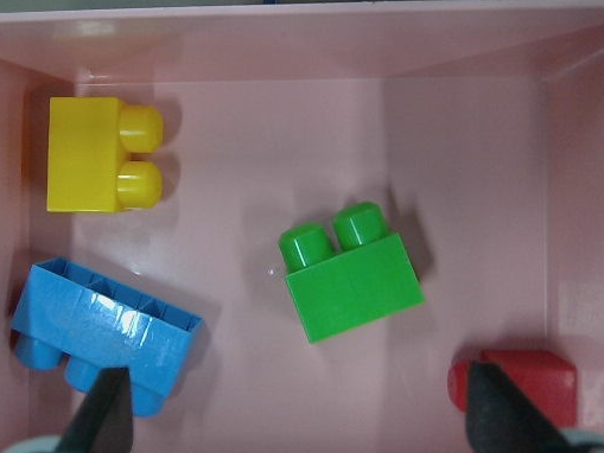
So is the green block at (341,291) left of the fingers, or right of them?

Right

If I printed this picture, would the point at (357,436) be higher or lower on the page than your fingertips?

Lower

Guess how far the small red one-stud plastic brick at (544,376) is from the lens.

0.278 meters

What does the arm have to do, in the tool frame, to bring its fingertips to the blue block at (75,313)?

Left: 0.108 meters, down: 0.026 meters and forward: 0.131 meters

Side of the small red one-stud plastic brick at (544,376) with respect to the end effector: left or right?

Right

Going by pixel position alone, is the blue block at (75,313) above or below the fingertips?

Above

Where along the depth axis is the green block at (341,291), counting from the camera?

0.282 meters

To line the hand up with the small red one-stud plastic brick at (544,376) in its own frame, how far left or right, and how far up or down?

Right: 0.134 meters and down: 0.053 meters

